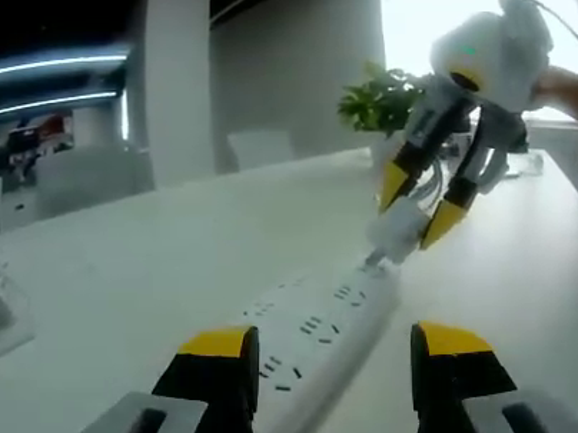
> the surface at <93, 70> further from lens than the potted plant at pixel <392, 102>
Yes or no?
yes
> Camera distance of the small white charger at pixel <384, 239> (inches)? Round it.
Roughly 10 in.
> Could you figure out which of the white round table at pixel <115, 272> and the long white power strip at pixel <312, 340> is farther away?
The white round table lies farther out.
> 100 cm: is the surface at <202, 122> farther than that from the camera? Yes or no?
yes
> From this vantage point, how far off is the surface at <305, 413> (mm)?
146 mm, roughly.
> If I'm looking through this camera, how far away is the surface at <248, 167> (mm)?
I'd estimate 1470 mm.
